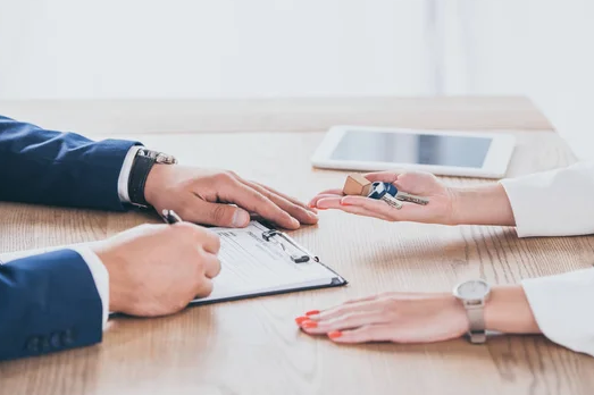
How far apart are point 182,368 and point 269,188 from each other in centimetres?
57

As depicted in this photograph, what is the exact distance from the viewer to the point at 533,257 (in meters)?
1.46

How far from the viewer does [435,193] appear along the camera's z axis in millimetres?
1595

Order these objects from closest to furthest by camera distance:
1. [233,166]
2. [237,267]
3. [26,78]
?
[237,267], [233,166], [26,78]

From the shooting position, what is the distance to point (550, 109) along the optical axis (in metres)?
3.59

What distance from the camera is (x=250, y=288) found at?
1336 mm

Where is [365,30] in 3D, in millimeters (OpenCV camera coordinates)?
(244, -599, 3577)

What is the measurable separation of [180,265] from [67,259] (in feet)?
0.46

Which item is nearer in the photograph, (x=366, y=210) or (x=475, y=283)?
(x=475, y=283)

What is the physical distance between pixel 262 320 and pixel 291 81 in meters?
2.46

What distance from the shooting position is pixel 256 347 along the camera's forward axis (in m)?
1.19

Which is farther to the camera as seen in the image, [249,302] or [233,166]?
[233,166]

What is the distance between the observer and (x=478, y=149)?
1936mm

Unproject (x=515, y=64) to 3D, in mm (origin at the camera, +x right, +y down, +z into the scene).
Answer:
(791, -484, 3623)

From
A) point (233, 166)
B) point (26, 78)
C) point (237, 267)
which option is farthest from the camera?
point (26, 78)

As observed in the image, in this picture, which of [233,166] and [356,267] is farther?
[233,166]

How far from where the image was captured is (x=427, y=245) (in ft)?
4.96

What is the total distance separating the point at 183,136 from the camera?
204 cm

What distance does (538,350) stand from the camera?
1182 millimetres

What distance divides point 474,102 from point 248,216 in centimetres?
87

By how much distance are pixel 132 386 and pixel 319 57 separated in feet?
8.58

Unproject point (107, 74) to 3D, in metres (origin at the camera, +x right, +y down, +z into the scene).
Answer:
(-0.68, -0.44, 3.60)

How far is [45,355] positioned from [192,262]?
0.22 metres
